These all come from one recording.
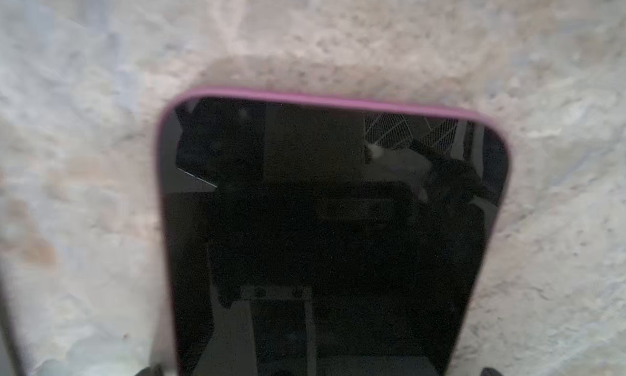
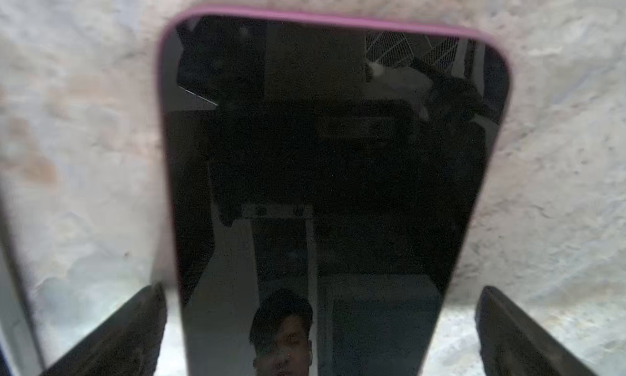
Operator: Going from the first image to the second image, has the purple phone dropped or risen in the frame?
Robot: Risen
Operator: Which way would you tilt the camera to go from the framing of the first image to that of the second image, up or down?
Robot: Down
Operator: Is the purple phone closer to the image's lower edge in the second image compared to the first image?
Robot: No
